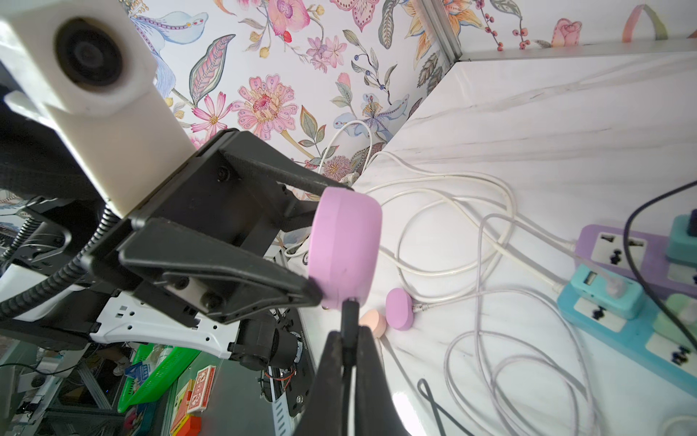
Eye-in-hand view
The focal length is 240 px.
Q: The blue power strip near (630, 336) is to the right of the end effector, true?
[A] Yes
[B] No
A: A
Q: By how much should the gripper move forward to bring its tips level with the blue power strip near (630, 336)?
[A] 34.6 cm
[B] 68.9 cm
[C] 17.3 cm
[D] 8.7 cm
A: D
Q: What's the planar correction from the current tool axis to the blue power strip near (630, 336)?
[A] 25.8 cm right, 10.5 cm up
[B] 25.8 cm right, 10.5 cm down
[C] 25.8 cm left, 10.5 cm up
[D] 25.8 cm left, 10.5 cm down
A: B
